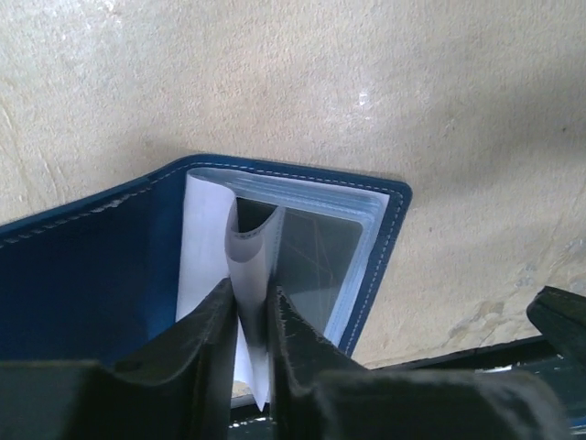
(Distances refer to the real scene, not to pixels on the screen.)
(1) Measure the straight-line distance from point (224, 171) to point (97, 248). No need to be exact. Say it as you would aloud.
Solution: five centimetres
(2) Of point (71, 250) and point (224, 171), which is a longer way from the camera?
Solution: point (224, 171)
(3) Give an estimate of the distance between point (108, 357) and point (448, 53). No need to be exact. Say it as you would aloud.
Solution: fifteen centimetres
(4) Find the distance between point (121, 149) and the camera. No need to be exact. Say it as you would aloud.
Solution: thirteen centimetres
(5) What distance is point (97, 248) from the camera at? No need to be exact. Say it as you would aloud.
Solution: twelve centimetres
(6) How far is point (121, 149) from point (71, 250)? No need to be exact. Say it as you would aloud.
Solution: four centimetres
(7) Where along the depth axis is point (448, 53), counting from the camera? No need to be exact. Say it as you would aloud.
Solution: twelve centimetres
